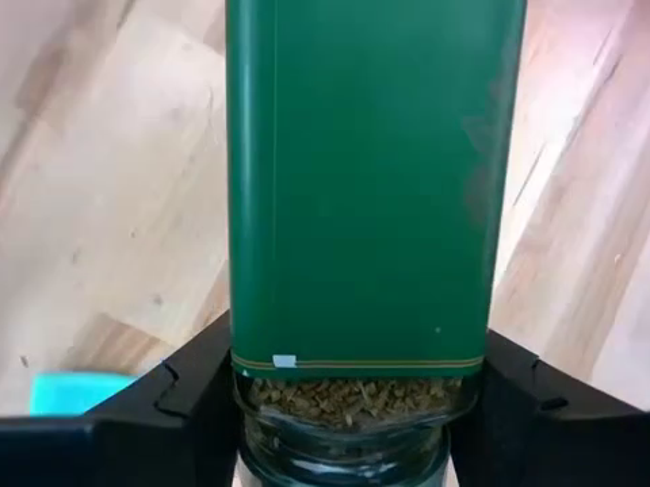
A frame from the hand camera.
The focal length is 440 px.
Tell me how far into the scene the green label at (358, 203) sits, measured from the camera.
Answer:
6.2 centimeters or so.
Which sits in front relative to the camera, the spot at pixel (630, 142) or the spot at pixel (432, 252)?
Answer:
It's the spot at pixel (432, 252).
If I drew a straight line from the spot at pixel (432, 252) to the green label at (358, 203), how long would it be?
Answer:
Estimated: 1.3 centimeters.
The spot at pixel (253, 242) is how far from the spot at pixel (192, 318)?
Answer:
I'd say 14.9 centimeters.
In this picture, how far from the camera is the spot at pixel (417, 172)?
Answer:
Approximately 6.2 centimeters.
Work out how far the spot at pixel (420, 260) is from the camera's viewpoint.
Answer:
I'd say 6.5 centimeters.
